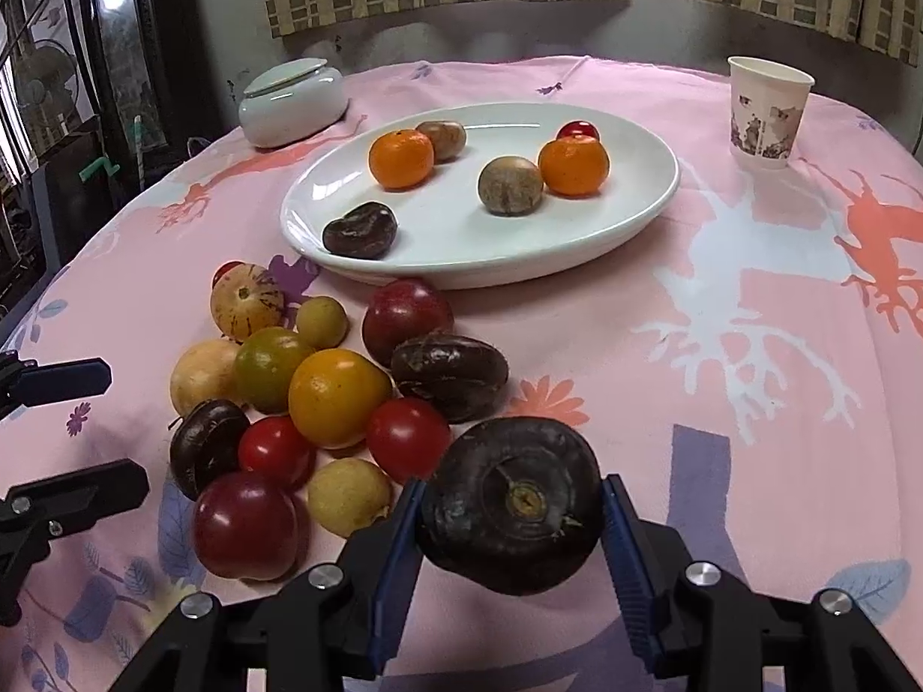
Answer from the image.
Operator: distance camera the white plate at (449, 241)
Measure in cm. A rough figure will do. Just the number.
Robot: 25
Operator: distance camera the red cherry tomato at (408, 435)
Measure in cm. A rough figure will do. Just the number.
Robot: 15
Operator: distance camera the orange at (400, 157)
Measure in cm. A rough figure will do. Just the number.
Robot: 28
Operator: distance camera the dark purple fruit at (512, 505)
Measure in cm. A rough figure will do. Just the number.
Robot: 10
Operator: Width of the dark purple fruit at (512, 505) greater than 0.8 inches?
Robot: yes
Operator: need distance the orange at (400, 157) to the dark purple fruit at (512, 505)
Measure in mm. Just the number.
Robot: 266
